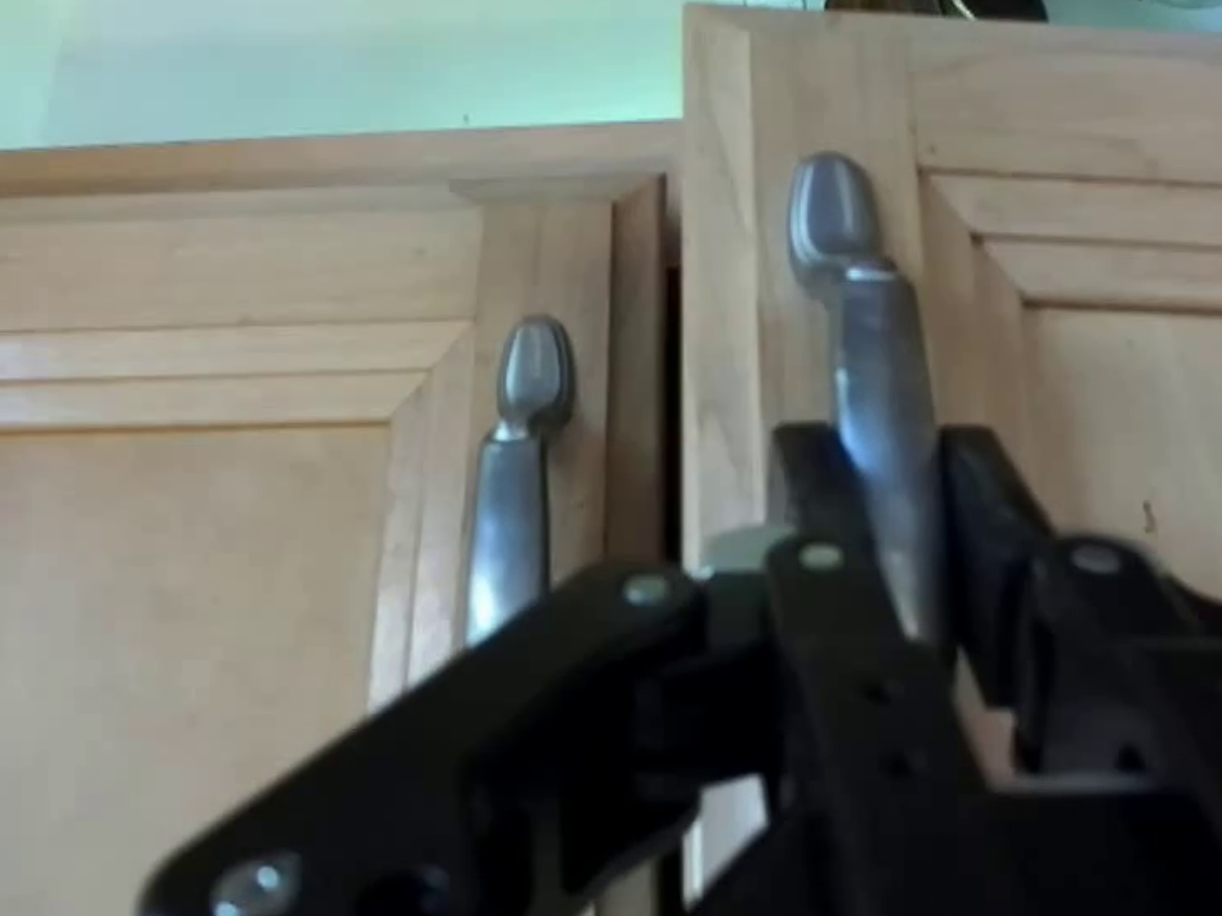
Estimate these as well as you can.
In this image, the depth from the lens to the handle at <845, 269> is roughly 18.6 centimetres.
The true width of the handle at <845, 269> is 1.3 centimetres.
